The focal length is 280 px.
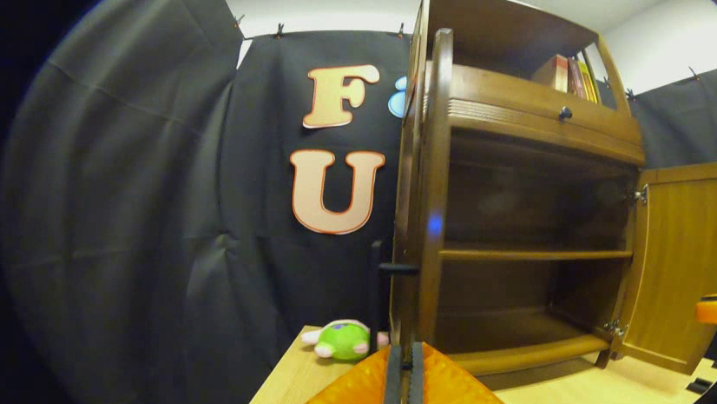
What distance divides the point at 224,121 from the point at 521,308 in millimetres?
1341

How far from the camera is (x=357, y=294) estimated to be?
1004 millimetres

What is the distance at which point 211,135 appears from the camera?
890 mm

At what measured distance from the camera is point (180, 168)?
2.395 ft

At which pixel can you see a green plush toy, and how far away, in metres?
(344,340), 0.620 metres

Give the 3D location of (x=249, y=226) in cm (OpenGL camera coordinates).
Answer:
(-41.2, -9.6, -98.5)

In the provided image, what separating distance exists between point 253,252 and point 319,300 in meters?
0.33

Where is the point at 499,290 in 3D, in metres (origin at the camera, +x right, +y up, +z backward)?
(0.449, -0.325, -0.770)

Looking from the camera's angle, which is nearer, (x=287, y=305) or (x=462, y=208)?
(x=462, y=208)

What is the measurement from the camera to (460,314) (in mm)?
776

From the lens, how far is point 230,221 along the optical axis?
941mm

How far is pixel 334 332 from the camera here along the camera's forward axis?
2.109 feet

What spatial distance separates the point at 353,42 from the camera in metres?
1.02

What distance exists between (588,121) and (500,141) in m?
0.24

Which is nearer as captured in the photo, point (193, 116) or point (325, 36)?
point (193, 116)

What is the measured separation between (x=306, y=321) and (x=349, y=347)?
486mm

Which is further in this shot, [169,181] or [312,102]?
[312,102]

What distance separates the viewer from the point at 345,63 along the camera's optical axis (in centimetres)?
100.6
